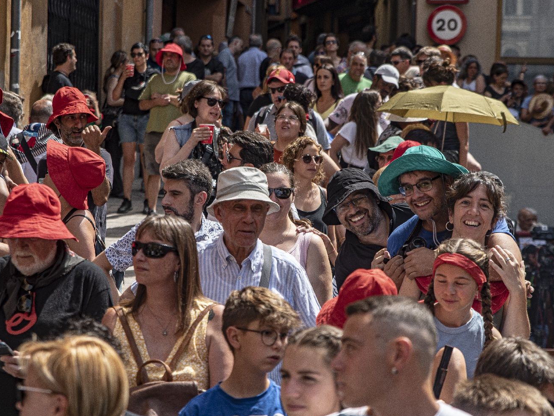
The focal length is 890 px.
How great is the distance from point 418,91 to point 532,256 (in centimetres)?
466

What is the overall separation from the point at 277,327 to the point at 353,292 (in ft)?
1.05

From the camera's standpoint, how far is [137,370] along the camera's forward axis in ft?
11.7

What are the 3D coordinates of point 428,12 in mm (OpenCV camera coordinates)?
(3015, -3880, 17790)

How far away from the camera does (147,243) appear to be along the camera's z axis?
12.4ft

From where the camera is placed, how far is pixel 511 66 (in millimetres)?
18045

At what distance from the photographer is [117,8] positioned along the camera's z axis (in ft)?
46.2

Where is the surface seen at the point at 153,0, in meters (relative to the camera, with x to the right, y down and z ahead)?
(-2.11, -3.53, 15.27)

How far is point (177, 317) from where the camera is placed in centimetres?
373

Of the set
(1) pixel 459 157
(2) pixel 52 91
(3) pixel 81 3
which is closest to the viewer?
(1) pixel 459 157

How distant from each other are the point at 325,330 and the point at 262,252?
1355mm

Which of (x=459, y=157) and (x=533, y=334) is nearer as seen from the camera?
(x=459, y=157)

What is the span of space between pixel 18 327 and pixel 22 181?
8.21 feet

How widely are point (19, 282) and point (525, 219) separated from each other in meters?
10.3

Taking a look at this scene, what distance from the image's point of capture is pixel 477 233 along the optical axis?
4.42m

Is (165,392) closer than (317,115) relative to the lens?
Yes

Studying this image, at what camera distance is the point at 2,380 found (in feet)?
11.7

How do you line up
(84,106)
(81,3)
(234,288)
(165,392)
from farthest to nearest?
1. (81,3)
2. (84,106)
3. (234,288)
4. (165,392)

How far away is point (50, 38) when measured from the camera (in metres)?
11.7

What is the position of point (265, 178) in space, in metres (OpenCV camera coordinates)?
(-0.06, -0.15, 4.60)

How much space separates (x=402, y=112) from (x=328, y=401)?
555cm

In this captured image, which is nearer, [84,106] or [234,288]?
[234,288]

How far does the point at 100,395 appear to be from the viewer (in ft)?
8.21
